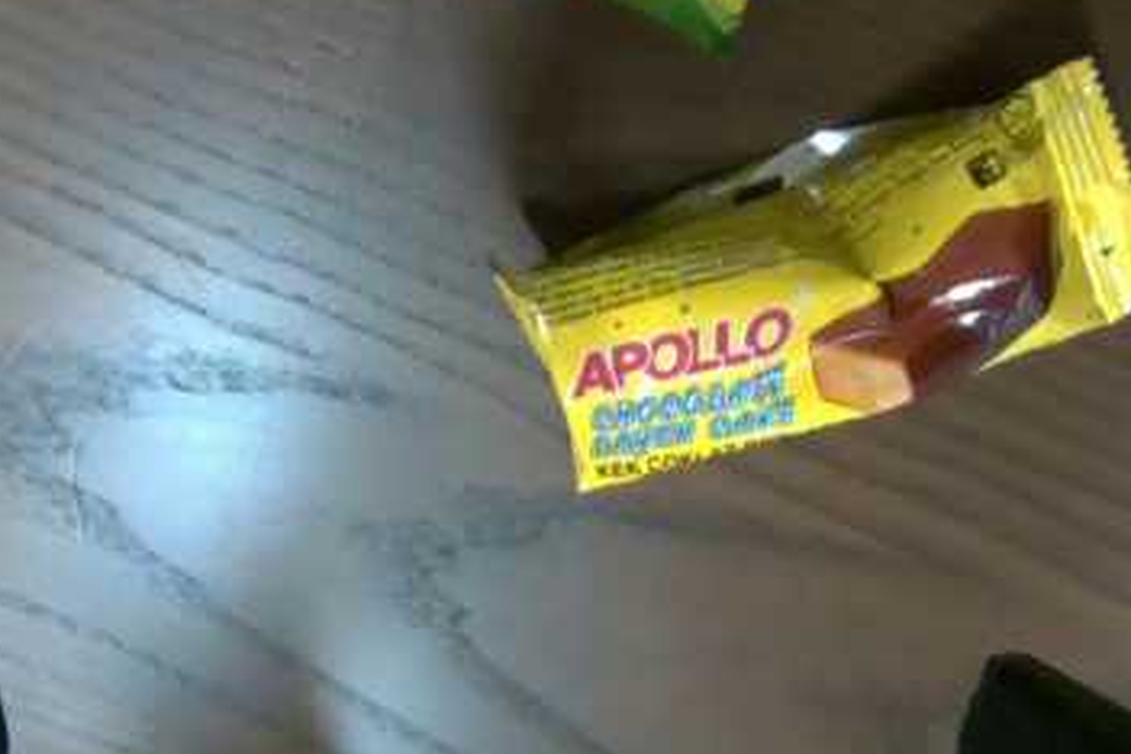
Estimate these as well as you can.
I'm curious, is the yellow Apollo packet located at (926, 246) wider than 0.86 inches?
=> Yes
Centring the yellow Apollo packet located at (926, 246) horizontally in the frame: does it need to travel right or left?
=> Left
